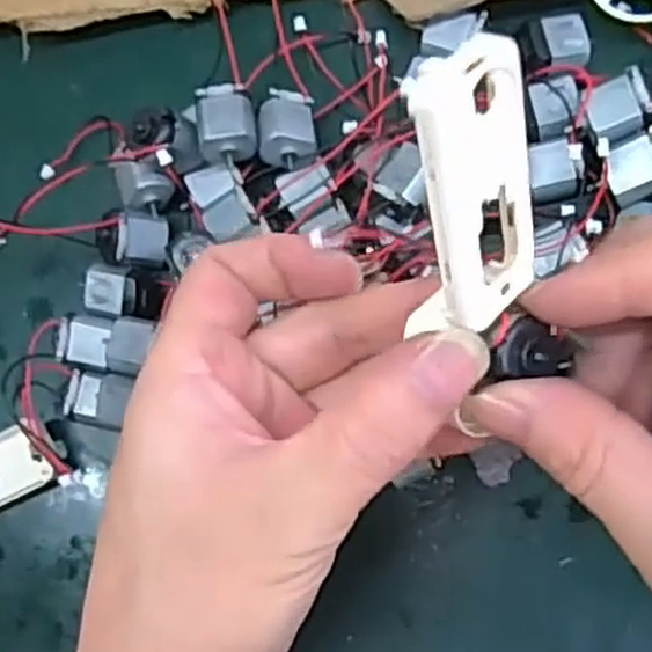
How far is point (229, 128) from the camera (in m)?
0.289
